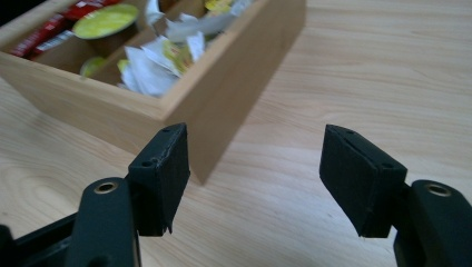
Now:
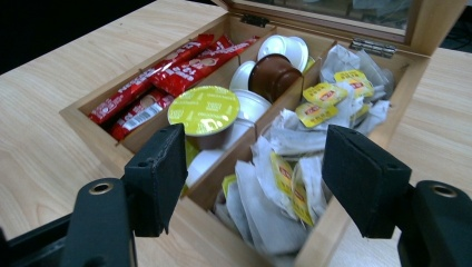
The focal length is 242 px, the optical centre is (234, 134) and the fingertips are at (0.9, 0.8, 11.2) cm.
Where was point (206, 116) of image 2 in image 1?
[107, 24]
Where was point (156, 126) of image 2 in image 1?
[69, 46]
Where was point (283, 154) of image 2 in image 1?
[176, 41]
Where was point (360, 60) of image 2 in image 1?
out of view
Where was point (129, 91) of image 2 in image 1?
[44, 28]
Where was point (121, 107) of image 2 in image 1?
[38, 41]
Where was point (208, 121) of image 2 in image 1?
[109, 27]
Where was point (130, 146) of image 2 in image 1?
[46, 61]
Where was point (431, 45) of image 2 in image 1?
out of view
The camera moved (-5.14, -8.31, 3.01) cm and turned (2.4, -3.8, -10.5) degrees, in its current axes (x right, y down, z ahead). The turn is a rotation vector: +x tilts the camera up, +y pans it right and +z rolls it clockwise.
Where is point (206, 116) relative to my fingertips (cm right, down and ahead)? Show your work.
In image 1: (107, 24)
Lens distortion: small
With the camera's turn undone = (107, 24) rotated by (-2.4, 3.8, 10.5) degrees = (149, 20)
Shift in y = 20 - 116 = -96 px
Pixels from centre = 20 - 134 = -114 px
Depth = (focal length × move down - pixels from centre × move ahead) / shift = (242 × (-8.31) - (-114) × 3.01) / (-96) = (-2011.02 - (-343.14)) / (-96) = -1667.88 / (-96) = 17.4 cm
Right of the camera = (x - centre x) × depth / focal length = (206 - 234) × 17.4 / 242 = -2.0 cm
Down from the camera = (y - centre y) × depth / focal length = (116 - 134) × 17.4 / 242 = -1.3 cm
From the fingertips = (right, down, depth) - fingertips = (-2.0, -1.3, 17.4) - (0.9, 0.8, 11.2) = (-2.9, -2.1, 6.2) cm
Between the fingers? no
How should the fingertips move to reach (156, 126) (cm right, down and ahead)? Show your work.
In image 1: (69, 46)
Lens distortion: small
With the camera's turn undone = (69, 46) rotated by (-2.4, 3.8, 10.5) degrees = (110, 35)
Shift in y = 35 - 126 = -91 px
Pixels from centre = 35 - 134 = -99 px
Depth = (focal length × move down - pixels from centre × move ahead) / shift = (242 × (-8.31) - (-99) × 3.01) / (-91) = (-2011.02 - (-297.99)) / (-91) = -1713.03 / (-91) = 18.8 cm
Right of the camera = (x - centre x) × depth / focal length = (156 - 234) × 18.8 / 242 = -6.1 cm
Down from the camera = (y - centre y) × depth / focal length = (126 - 134) × 18.8 / 242 = -0.6 cm
From the fingertips = (right, down, depth) - fingertips = (-6.1, -0.6, 18.8) - (0.9, 0.8, 11.2) = (-7.0, -1.4, 7.6) cm
Between the fingers? no
